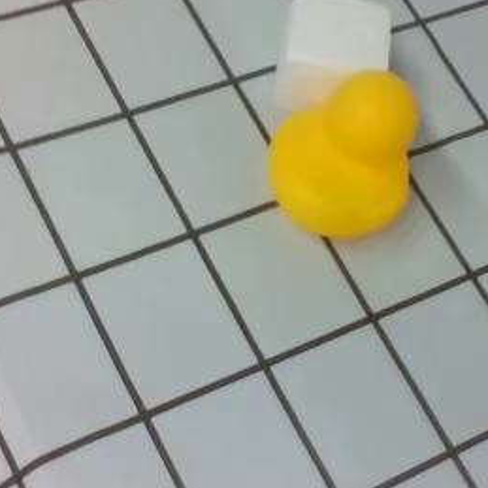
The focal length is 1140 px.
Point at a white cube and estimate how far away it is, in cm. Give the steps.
Pixel: (330, 44)
Edges: (282, 47), (388, 63)
Size in pixels = √((388 − 282)² + (63 − 47)²) = 107 px
Real size ≈ 3.4 cm
Distance = focal length × real size ÷ size in pixels = 1140 × 3.4 ÷ 107 = 36.2 cm
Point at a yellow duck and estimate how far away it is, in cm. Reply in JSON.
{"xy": [343, 162], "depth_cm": 34.7}
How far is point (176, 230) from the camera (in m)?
0.349
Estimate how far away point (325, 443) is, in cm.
32.9
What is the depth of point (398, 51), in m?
0.406
